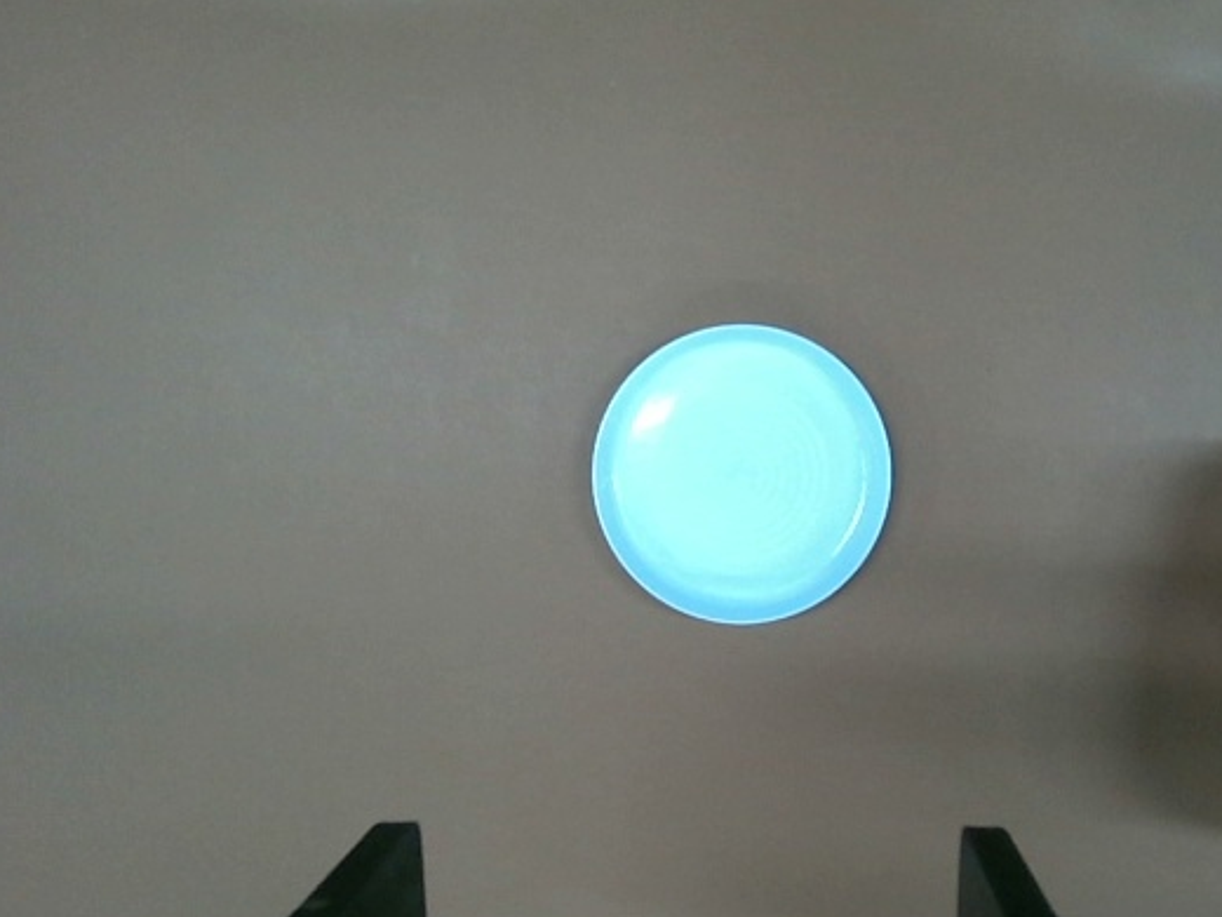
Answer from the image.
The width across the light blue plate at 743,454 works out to 18cm.
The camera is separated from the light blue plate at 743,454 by 58cm.
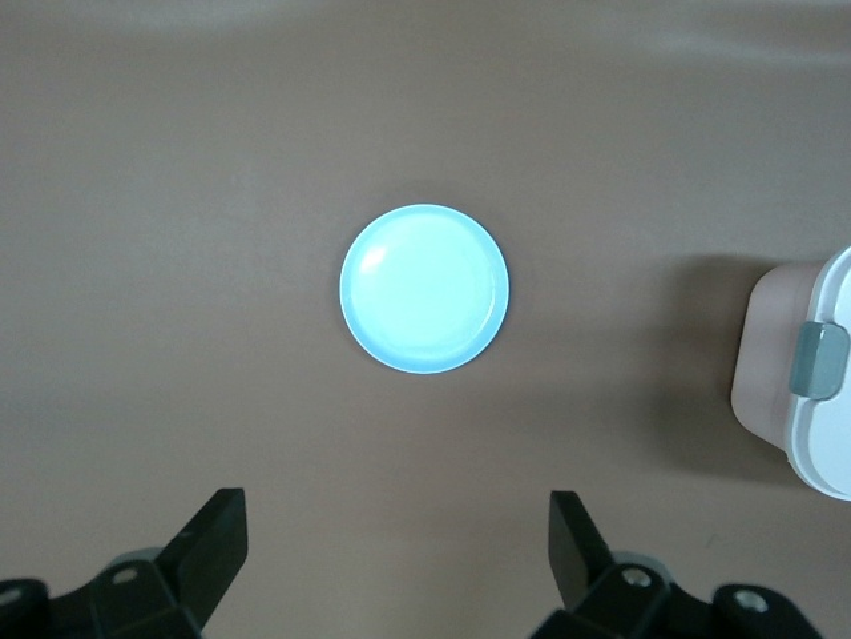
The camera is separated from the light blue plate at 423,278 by 58cm.
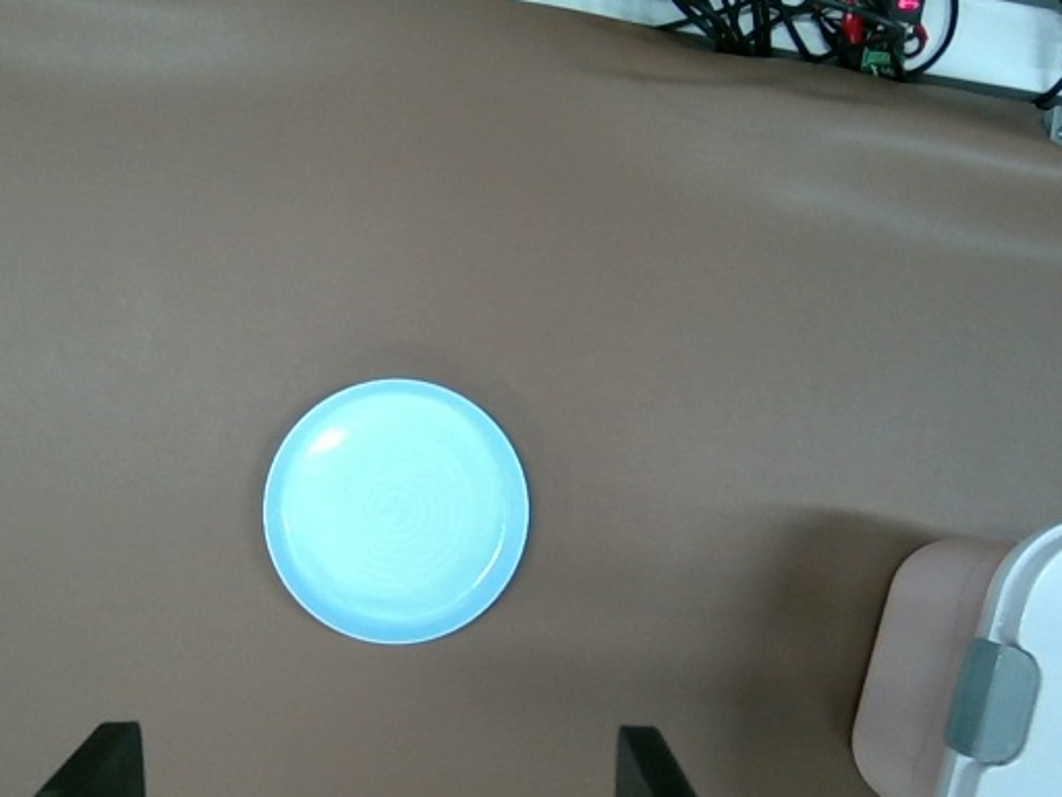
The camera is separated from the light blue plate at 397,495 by 58cm.
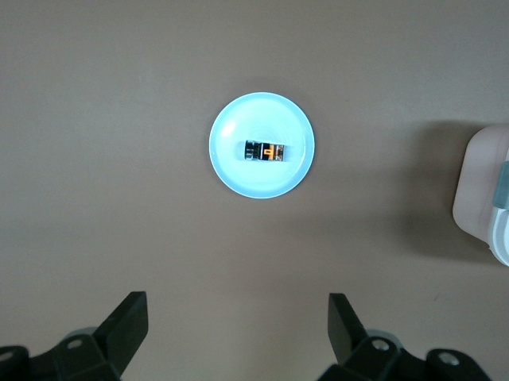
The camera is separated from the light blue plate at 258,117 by 55cm.
